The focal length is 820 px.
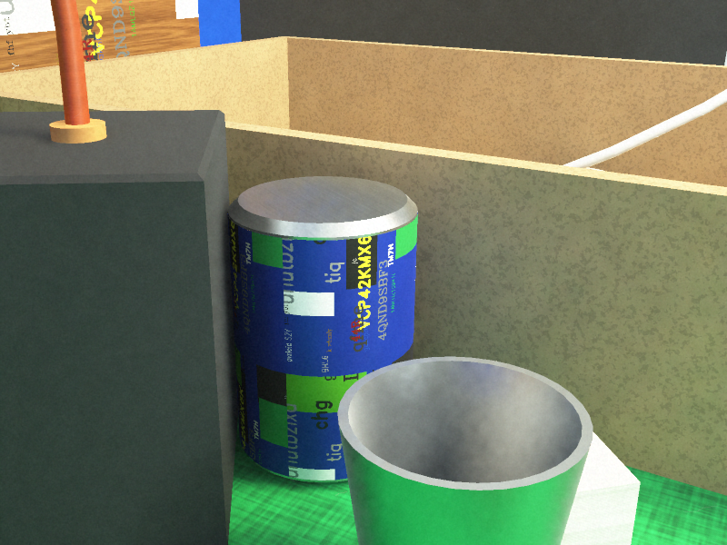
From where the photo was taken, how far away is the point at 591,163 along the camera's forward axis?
0.51 metres

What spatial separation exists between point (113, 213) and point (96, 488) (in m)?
0.10

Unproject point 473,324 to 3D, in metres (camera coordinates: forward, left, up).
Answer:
(0.362, -0.048, -0.023)

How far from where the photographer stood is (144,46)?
34.17 inches

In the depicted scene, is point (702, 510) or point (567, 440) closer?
point (567, 440)

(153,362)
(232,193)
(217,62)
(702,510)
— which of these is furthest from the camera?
(217,62)

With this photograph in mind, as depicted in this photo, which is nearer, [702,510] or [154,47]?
[702,510]

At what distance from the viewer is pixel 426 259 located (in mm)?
364

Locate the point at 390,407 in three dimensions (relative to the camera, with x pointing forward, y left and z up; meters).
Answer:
(0.262, -0.009, -0.043)

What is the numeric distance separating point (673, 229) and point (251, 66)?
1.831ft

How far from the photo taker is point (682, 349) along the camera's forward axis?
31.7 cm

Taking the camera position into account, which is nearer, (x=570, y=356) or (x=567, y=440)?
(x=567, y=440)

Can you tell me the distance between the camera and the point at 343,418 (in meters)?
0.23

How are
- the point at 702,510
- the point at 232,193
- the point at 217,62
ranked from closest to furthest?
1. the point at 702,510
2. the point at 232,193
3. the point at 217,62

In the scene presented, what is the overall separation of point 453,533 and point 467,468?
0.213 ft

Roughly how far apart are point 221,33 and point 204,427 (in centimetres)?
259.9

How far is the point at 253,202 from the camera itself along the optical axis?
0.32m

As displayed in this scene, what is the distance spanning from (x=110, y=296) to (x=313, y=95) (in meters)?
0.61

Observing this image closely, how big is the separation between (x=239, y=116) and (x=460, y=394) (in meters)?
0.57

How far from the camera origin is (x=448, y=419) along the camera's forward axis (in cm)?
27.0

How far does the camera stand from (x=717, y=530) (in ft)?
1.00

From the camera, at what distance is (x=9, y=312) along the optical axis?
0.822ft

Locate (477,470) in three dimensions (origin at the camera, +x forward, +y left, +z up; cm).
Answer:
(27.2, -3.8, -6.6)
